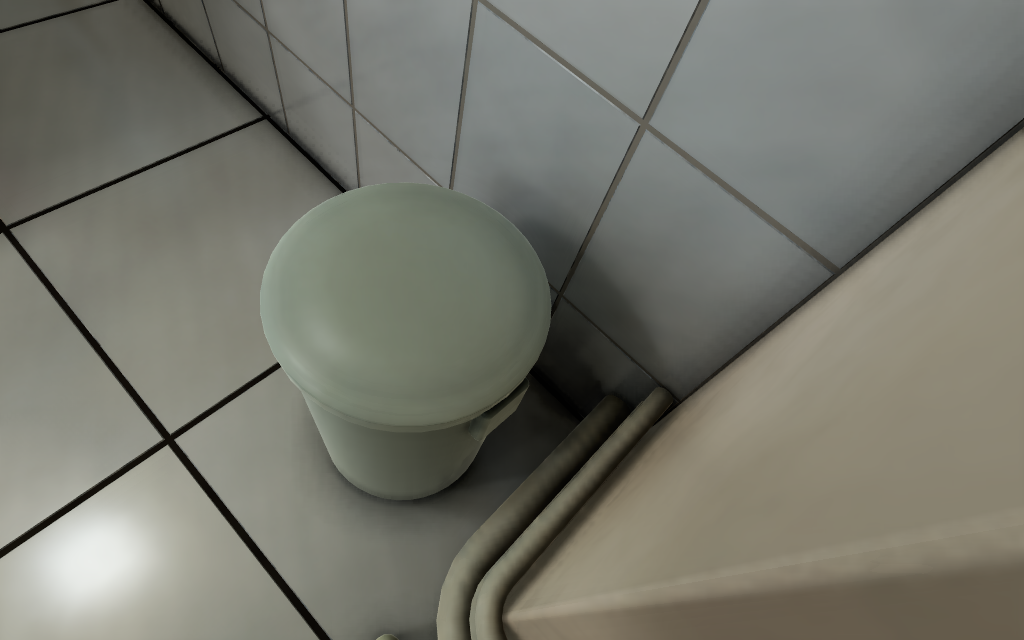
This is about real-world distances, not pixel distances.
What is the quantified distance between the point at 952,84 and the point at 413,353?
0.932 feet

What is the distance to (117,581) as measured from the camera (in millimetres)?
463

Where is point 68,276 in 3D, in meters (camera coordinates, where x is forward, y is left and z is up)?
(0.588, 0.479, 0.047)

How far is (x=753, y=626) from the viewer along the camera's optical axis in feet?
0.39

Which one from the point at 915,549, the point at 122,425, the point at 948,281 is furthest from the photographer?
the point at 122,425

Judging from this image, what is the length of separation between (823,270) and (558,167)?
19.7 cm

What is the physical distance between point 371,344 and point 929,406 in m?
0.27

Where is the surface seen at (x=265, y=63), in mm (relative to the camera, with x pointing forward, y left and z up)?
(668, 303, 315)

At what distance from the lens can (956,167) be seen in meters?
0.24

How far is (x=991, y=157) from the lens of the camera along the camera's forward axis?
223 millimetres

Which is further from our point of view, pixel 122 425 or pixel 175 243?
pixel 175 243

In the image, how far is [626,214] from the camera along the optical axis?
39.4 cm

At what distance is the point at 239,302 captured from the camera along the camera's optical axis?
610 millimetres

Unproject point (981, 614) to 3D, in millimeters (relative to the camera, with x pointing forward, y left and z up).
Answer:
(73, -63, -39)

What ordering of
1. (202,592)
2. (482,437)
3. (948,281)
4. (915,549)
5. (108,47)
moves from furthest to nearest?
(108,47), (202,592), (482,437), (948,281), (915,549)

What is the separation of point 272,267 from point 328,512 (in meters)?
0.28

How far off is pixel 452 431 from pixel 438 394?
0.182 feet

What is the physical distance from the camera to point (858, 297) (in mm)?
225

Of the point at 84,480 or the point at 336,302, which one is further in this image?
the point at 84,480

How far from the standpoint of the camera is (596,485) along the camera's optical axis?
0.43 m

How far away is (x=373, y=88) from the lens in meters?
0.53

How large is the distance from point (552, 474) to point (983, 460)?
16.86 inches

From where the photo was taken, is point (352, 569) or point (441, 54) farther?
point (352, 569)
